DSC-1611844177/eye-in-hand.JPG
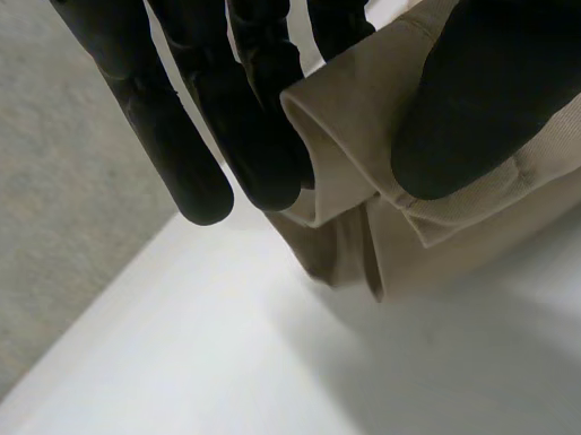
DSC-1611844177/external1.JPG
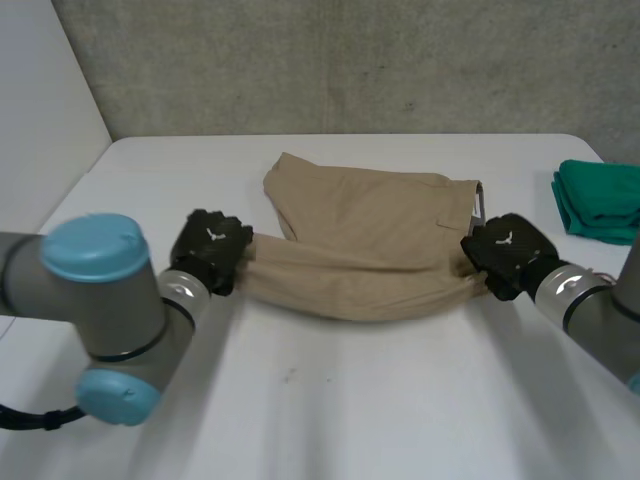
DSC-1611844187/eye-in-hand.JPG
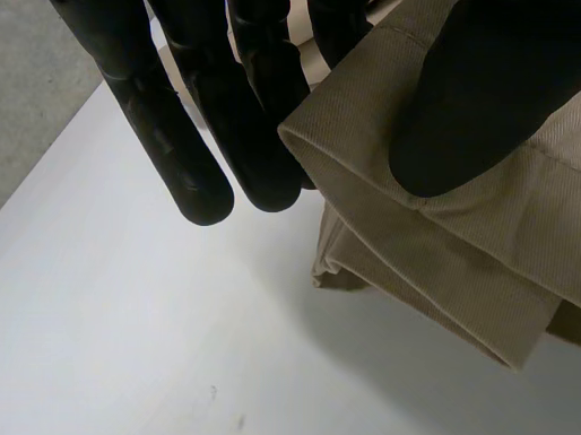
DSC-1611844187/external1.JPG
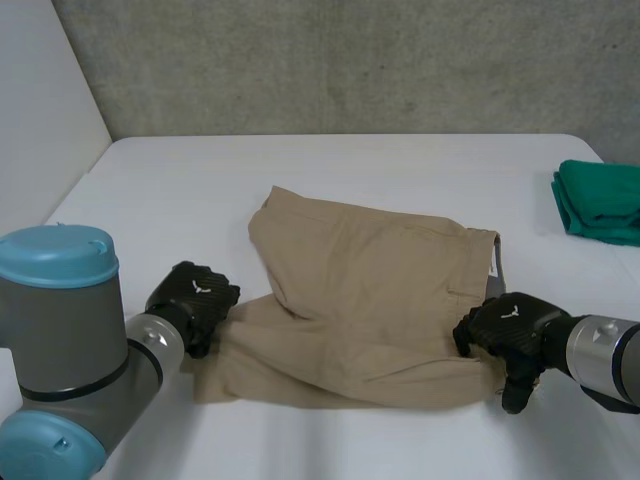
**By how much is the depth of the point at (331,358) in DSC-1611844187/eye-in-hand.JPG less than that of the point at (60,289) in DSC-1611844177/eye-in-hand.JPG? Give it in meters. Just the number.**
0.435

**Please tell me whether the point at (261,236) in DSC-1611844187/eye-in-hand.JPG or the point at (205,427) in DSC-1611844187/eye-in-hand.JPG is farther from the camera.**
point at (261,236) in DSC-1611844187/eye-in-hand.JPG

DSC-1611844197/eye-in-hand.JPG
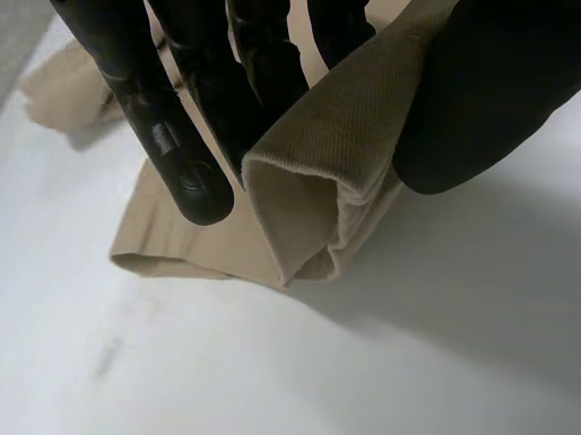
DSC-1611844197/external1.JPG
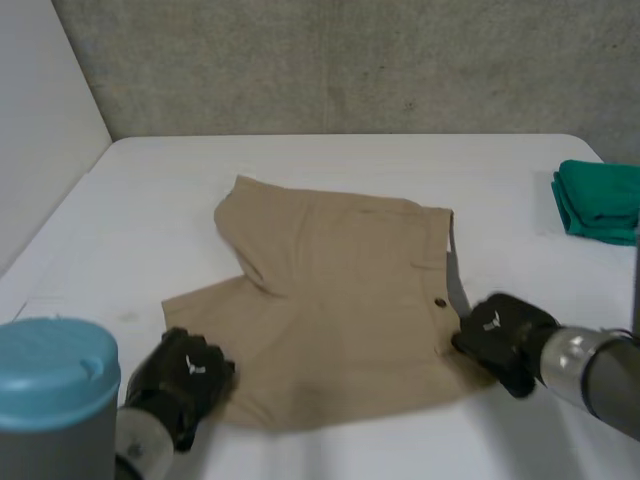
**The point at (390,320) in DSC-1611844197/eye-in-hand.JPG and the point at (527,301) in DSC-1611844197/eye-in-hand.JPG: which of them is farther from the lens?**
point at (390,320) in DSC-1611844197/eye-in-hand.JPG

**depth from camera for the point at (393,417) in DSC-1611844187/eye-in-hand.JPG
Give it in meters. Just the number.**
0.151

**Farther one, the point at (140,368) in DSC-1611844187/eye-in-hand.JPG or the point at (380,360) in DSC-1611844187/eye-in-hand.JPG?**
point at (140,368) in DSC-1611844187/eye-in-hand.JPG

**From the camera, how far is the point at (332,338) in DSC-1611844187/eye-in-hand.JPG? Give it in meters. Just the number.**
0.181

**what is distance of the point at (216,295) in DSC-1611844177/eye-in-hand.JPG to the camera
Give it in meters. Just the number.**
0.351

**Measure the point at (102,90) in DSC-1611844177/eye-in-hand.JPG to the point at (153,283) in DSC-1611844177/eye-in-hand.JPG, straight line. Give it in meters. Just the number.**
0.271

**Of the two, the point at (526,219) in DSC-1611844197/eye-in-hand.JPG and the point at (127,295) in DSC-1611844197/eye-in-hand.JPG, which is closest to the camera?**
point at (526,219) in DSC-1611844197/eye-in-hand.JPG

